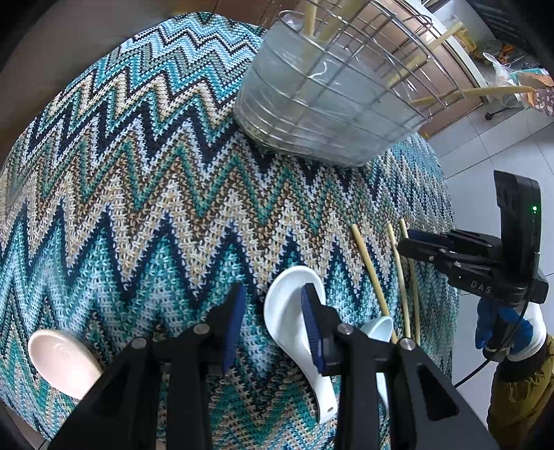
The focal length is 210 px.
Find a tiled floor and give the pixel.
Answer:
(485, 156)

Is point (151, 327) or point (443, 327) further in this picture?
point (443, 327)

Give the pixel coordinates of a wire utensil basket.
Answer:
(325, 104)

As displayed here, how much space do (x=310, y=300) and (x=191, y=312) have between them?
0.212ft

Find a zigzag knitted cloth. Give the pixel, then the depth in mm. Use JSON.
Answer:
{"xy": [139, 194], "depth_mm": 109}

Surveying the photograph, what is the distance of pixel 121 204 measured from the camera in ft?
0.334

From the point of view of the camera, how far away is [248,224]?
13.4cm

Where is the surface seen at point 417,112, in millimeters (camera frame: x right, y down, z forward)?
(100, -84, 106)

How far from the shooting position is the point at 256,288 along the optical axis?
12.5cm

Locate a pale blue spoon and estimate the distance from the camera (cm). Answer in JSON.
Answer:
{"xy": [377, 329], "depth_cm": 12.8}

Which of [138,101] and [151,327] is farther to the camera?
[138,101]

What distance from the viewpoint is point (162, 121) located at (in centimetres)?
12.6

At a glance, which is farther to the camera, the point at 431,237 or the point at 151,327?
the point at 431,237

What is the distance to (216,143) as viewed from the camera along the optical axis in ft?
0.458

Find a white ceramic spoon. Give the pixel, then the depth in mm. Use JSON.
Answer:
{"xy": [287, 318], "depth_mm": 116}

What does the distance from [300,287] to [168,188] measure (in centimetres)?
9.9

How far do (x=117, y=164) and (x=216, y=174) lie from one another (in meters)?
0.069

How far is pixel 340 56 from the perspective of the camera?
7.4 cm

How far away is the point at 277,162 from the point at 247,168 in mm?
26

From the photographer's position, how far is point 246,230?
0.433 ft

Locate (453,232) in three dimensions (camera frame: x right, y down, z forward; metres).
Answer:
(0.187, 0.000, 0.163)

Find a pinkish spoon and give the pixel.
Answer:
(62,360)

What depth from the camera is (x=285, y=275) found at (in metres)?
0.113
